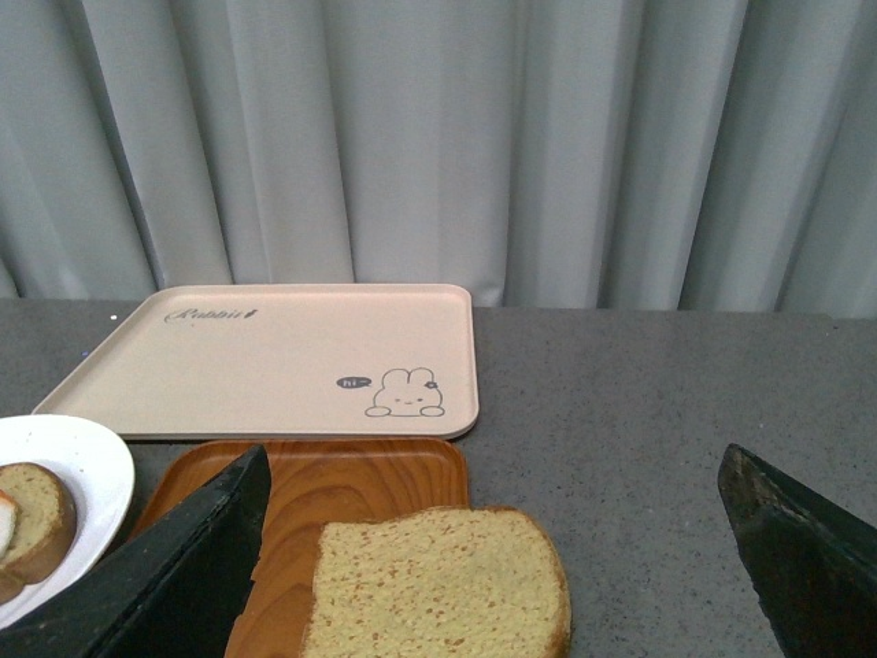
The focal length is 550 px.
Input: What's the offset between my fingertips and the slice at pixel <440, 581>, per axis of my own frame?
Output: 0.008 meters left; 0.200 meters down; 0.117 meters forward
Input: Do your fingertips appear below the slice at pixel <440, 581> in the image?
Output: No
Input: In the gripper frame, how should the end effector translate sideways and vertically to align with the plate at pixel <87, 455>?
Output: 0.266 meters left; 0.204 meters down
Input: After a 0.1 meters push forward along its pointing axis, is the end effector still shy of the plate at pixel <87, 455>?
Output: Yes
